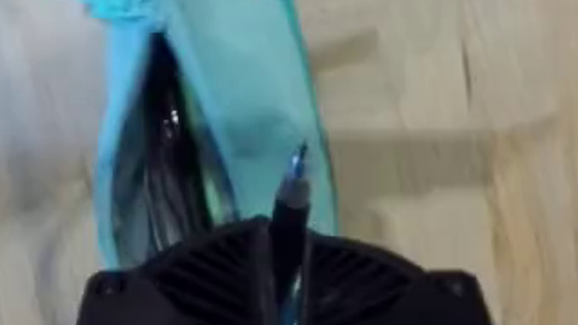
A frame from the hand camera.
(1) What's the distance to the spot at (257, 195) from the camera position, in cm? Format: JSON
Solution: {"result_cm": 28.0}
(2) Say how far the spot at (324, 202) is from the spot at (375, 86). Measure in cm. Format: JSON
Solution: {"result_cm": 9.7}
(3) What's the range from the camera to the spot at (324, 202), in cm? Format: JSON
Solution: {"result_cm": 28.5}
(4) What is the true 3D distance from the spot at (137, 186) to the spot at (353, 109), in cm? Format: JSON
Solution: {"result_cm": 12.4}
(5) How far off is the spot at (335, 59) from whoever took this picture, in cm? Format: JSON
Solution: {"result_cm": 35.4}
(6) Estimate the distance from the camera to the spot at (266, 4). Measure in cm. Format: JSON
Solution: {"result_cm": 30.5}
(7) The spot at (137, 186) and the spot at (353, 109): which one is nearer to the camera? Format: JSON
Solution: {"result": "spot at (137, 186)"}
